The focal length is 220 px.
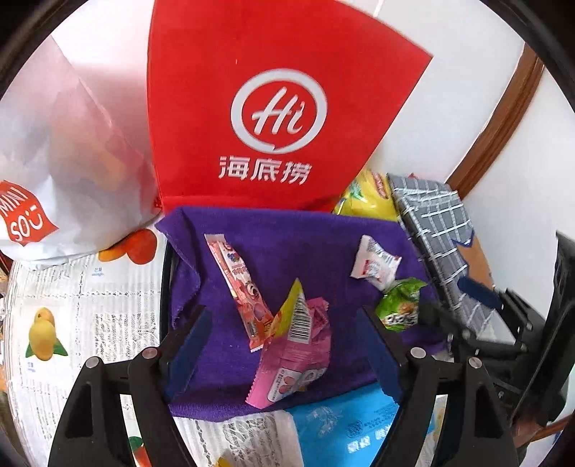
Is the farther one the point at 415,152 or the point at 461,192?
the point at 461,192

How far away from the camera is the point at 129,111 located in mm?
192

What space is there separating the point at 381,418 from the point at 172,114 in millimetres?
307

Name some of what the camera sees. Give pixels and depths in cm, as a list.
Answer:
- long strawberry stick pack (239,287): 20.3 cm
- pink snack packet (295,363): 14.6 cm
- yellow packet (289,309): 16.2 cm
- purple towel (288,237): 27.7 cm

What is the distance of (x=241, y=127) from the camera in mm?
168

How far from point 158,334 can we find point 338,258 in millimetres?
234

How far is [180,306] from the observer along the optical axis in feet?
0.59

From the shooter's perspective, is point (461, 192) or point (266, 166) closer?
point (266, 166)

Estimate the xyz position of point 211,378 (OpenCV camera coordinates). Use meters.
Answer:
(-0.067, 0.119, 0.171)

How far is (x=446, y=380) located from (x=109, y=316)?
10.63 inches

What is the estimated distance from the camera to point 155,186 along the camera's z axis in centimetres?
24.4

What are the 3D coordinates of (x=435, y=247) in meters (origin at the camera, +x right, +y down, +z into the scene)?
(0.233, -0.003, 0.282)

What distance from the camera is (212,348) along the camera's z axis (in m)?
0.19

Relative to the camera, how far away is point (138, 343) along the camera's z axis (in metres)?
0.17

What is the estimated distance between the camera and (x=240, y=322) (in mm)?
210

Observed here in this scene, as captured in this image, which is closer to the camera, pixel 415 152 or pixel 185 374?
pixel 185 374

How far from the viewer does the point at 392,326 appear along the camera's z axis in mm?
234

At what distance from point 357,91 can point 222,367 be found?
27.8cm
